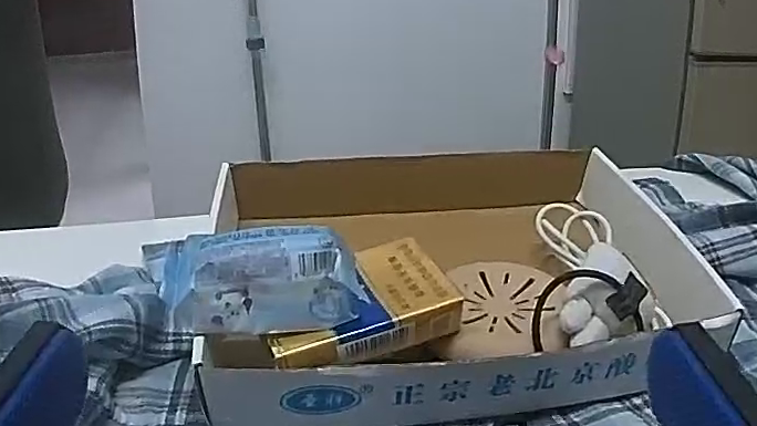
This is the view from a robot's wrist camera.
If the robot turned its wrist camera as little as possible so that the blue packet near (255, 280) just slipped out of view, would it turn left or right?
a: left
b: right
b: right
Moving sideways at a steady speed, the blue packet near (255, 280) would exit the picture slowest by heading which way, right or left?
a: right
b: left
a: right
